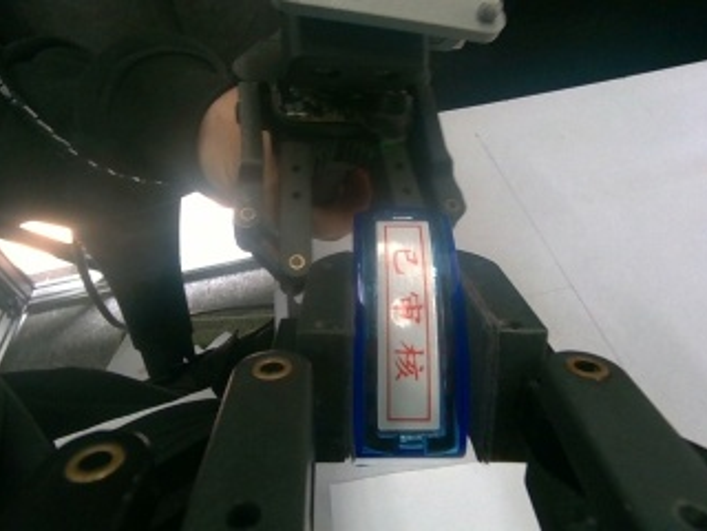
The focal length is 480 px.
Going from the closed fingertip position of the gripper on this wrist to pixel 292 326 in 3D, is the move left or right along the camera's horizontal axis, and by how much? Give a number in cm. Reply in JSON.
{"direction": "left", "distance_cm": 2.0}

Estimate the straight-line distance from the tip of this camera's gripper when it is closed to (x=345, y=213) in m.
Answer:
0.090

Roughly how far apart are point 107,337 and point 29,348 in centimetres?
22.3

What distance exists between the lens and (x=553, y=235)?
13.81 inches

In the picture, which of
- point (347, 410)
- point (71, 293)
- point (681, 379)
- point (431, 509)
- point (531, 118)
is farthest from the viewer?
point (71, 293)

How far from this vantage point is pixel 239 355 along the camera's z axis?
40.0cm

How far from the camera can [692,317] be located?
0.945 ft

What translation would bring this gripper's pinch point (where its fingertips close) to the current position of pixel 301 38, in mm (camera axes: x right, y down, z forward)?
(-26, -76, 34)

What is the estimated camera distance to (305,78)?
0.532 ft

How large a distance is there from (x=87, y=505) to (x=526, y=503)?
0.754 feet

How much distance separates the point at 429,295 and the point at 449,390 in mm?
17

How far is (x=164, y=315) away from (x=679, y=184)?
478mm

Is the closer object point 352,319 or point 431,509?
point 352,319

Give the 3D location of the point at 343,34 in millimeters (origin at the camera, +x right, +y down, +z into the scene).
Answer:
(-3, -72, 148)

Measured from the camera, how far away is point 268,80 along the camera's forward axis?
6.57 inches

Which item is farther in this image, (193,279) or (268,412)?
(193,279)

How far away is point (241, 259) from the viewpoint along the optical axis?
1415mm

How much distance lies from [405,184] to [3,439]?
0.271 m

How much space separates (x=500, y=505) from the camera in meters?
0.231

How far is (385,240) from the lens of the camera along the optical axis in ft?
0.309

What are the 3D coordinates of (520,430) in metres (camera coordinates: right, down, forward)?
(0.027, 0.027, 0.078)

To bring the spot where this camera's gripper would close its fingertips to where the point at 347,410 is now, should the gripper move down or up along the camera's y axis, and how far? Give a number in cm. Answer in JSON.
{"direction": "down", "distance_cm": 1.7}

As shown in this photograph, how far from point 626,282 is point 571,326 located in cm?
5.4

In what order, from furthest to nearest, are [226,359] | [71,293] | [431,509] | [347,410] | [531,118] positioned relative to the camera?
1. [71,293]
2. [531,118]
3. [226,359]
4. [431,509]
5. [347,410]

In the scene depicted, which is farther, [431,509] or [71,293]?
[71,293]

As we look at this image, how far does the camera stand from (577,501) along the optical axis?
0.204ft

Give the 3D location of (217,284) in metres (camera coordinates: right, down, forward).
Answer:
(-0.385, 0.053, 1.365)
